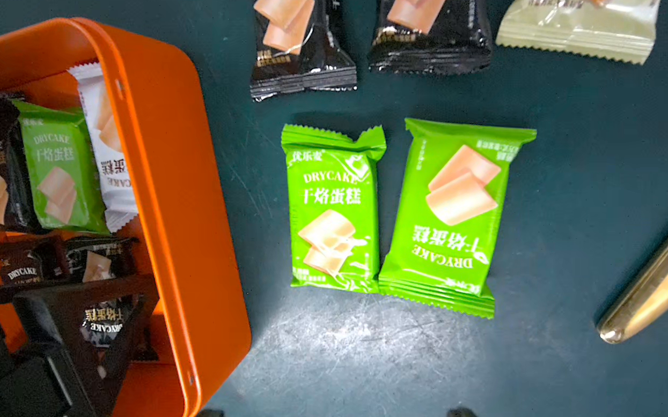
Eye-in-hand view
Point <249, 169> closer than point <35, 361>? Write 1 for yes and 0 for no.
0
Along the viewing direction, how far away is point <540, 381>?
Roughly 184 mm.
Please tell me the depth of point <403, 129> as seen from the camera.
Roughly 181 mm.
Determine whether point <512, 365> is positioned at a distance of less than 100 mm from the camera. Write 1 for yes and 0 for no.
0
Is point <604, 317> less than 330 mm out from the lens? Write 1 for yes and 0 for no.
1
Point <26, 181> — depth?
Roughly 230 mm.
